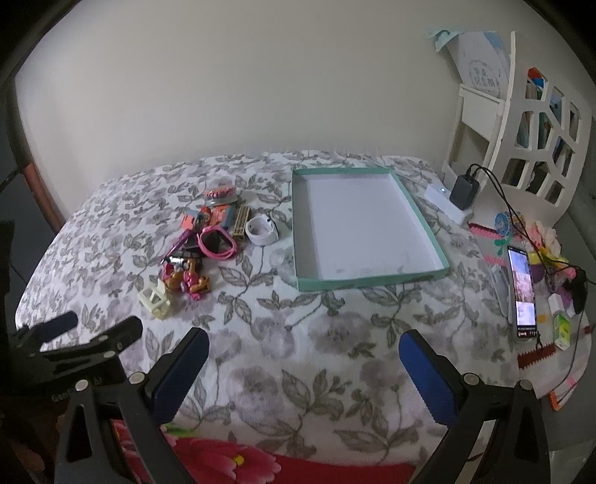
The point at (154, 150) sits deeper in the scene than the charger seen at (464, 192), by 255mm.
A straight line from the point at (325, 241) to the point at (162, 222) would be 353mm long.
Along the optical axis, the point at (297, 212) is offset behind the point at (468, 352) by 180mm.
